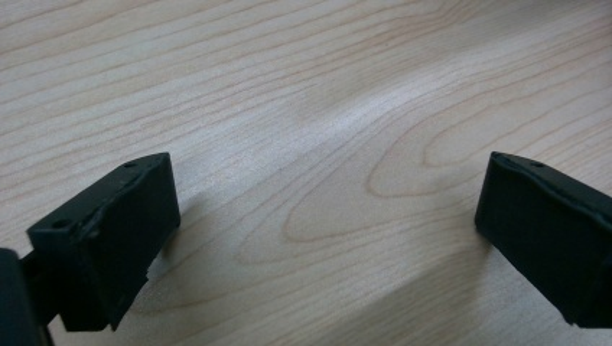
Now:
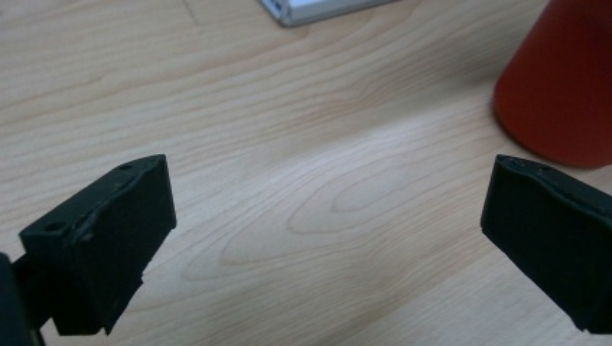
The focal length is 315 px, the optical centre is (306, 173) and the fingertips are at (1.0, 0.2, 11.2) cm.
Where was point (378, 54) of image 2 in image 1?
out of view
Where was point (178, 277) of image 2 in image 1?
[230, 260]
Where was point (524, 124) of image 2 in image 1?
out of view
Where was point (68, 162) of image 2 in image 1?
[66, 110]
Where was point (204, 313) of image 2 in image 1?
[269, 308]
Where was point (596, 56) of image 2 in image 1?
out of view
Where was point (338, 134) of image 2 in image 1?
[418, 62]
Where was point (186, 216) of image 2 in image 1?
[230, 179]
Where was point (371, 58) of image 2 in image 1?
out of view
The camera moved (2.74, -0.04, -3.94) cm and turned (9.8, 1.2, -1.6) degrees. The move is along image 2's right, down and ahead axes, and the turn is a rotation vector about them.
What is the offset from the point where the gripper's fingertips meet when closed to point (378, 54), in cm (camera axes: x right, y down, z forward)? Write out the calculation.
In image 1: out of view, so can't triangulate
Depth by eye ≈ 22.0 cm
Right of the camera = (x - centre x) × depth / focal length = (378 - 306) × 22.0 / 315 = 5.0 cm
Down from the camera = (y - centre y) × depth / focal length = (54 - 173) × 22.0 / 315 = -8.3 cm
From the fingertips = (right, down, depth) - fingertips = (5.0, -8.3, 22.0) - (1.0, 0.2, 11.2) = (4.0, -8.5, 10.8) cm
Would closing now pinch that exact spot? no
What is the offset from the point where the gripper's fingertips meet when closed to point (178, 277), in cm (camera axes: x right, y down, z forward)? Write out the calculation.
In image 1: (230, 260)
Lens distortion: small
Corrected for the turn = (230, 260) rotated by (-9.8, -1.2, 1.6) degrees = (214, 320)
Shift in y = 320 - 277 = 43 px
Pixels from centre = 320 - 173 = 147 px
Depth = (focal length × move down - pixels from centre × move ahead) / shift = (315 × (-0.04) - 147 × (-3.94)) / 43 = (-12.6 - (-579.18)) / 43 = 566.58 / 43 = 13.2 cm
Right of the camera = (x - centre x) × depth / focal length = (178 - 306) × 13.2 / 315 = -5.4 cm
Down from the camera = (y - centre y) × depth / focal length = (277 - 173) × 13.2 / 315 = 4.4 cm
From the fingertips = (right, down, depth) - fingertips = (-5.4, 4.4, 13.2) - (1.0, 0.2, 11.2) = (-6.4, 4.2, 2.0) cm
Would closing now pinch that exact spot? no
